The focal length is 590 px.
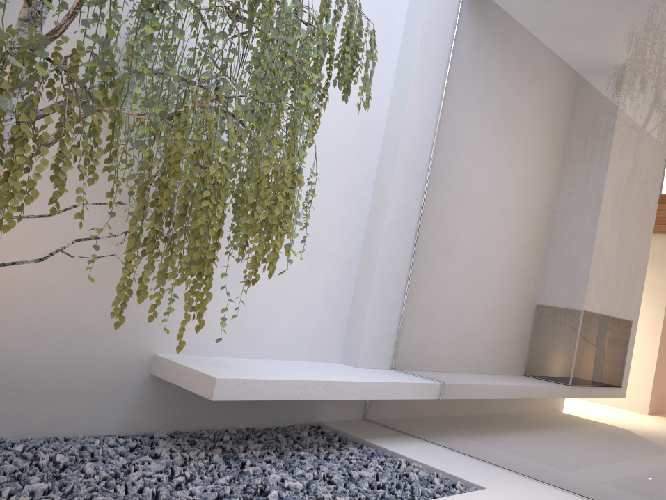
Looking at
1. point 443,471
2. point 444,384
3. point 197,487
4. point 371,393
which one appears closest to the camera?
point 197,487

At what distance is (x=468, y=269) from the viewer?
3.66 meters

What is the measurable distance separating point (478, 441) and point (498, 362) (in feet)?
1.60

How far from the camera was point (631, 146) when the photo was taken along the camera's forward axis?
2.88 meters

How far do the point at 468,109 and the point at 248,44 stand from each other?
1.85 metres

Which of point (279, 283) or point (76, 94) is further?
point (279, 283)

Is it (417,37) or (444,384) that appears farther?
(417,37)

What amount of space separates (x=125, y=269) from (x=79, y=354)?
59.0 inches

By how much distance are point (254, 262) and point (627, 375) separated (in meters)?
1.94

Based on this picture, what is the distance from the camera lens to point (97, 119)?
1860 mm

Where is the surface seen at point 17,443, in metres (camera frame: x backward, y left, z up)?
(-3.00, 1.32, -0.86)

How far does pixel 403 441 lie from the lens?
3.58 metres

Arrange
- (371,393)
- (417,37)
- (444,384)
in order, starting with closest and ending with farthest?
1. (371,393)
2. (444,384)
3. (417,37)

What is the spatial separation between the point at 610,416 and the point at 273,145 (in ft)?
6.81

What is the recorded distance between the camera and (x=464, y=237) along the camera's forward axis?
12.3ft

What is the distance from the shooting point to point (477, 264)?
11.8 ft

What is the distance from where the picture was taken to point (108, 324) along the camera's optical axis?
3.25 meters

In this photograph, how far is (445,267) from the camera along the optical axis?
12.6 ft

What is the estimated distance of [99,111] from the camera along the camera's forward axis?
6.21ft

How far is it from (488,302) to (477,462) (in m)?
0.95

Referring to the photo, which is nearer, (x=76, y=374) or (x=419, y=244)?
(x=76, y=374)

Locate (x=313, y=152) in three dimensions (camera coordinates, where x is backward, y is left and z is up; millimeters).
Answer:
(-3850, 116, 597)

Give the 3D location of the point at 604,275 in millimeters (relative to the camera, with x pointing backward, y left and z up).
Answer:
(-2855, -1399, -121)
